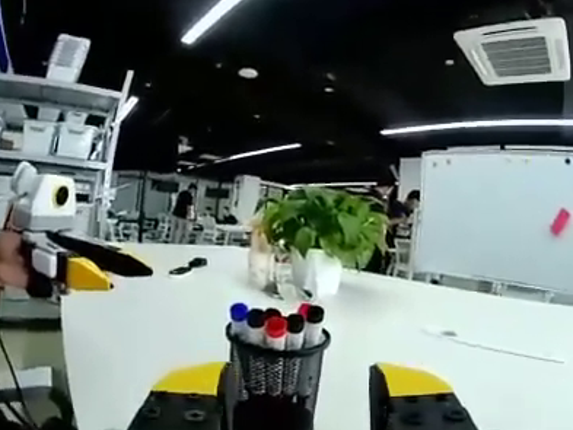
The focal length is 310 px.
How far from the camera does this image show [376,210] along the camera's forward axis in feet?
2.840

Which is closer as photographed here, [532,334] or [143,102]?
[532,334]

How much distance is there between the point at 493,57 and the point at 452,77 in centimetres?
81.9

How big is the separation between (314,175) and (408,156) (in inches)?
69.45

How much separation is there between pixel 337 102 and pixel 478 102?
1.859m

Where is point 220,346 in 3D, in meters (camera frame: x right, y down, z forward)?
(-0.098, 0.194, 0.421)

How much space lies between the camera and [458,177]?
1.298 meters

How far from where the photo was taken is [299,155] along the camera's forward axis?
558.3 cm

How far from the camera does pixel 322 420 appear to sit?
0.251m

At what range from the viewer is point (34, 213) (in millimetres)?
256

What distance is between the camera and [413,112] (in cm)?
372.8

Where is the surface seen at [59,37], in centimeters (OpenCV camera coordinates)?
(-187.4, -149.8, 169.1)

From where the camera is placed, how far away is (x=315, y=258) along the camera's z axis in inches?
31.21

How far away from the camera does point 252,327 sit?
0.210 meters

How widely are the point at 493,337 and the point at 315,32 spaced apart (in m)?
2.831

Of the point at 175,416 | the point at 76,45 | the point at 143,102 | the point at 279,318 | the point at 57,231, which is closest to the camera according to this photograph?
the point at 175,416

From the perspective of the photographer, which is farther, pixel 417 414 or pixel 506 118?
pixel 506 118

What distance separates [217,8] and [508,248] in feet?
8.675

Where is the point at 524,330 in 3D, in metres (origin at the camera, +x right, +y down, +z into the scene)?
(0.540, 0.255, 0.506)

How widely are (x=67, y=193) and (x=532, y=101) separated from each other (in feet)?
13.294

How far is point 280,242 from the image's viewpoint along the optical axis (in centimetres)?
88.5

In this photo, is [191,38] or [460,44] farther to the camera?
[191,38]

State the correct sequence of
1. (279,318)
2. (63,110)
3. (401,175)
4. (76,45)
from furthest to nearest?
(401,175) → (63,110) → (76,45) → (279,318)
